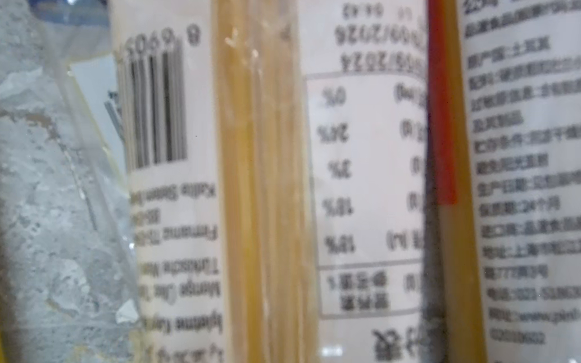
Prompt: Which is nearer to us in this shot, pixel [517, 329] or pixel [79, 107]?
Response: pixel [517, 329]

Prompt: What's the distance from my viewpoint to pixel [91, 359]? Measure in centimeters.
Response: about 9.6 cm

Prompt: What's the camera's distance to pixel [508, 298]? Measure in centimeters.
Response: about 8.3 cm

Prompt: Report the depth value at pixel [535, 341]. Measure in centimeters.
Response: about 8.0 cm

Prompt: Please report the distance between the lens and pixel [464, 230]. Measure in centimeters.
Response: about 9.0 cm

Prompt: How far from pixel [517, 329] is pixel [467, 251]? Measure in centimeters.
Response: about 1.9 cm

